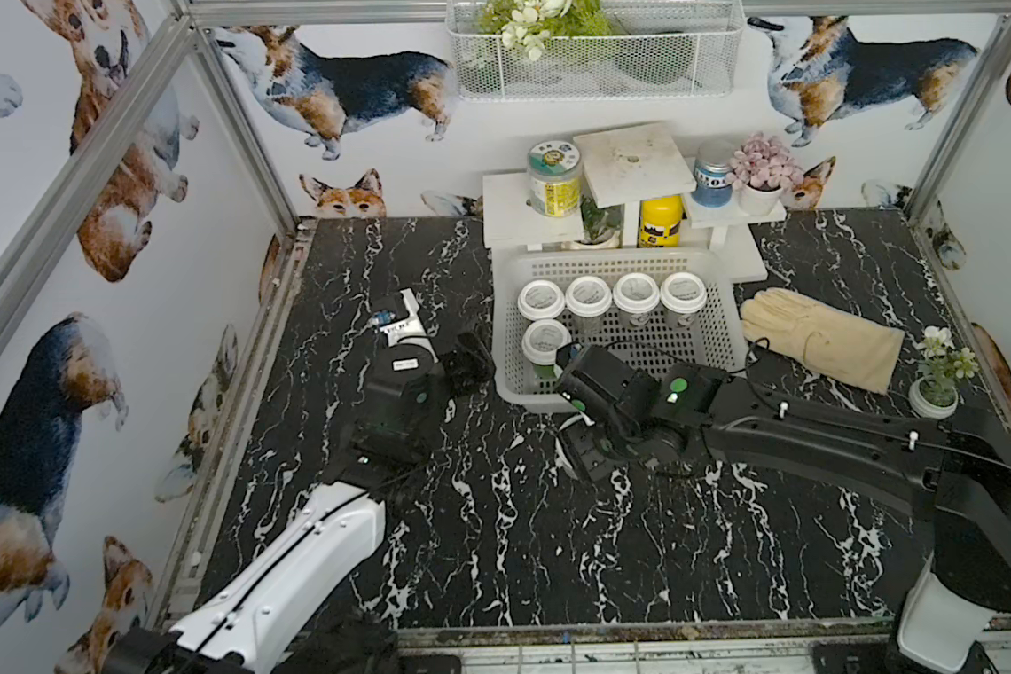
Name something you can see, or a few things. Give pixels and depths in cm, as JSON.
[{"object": "yellow jar on shelf", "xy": [661, 221], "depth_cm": 109.9}, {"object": "small green plant under shelf", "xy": [599, 223], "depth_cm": 112.4}, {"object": "white plastic perforated basket", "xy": [718, 336], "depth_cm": 98.7}, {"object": "beige work glove", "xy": [805, 325], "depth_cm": 107.7}]
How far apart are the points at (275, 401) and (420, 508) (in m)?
0.297
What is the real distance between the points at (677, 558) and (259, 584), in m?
0.536
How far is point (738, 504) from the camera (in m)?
0.895
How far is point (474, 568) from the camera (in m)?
0.845
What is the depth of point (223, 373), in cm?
105.5
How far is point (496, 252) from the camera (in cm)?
116.7
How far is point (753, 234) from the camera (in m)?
1.199
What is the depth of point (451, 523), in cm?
88.2
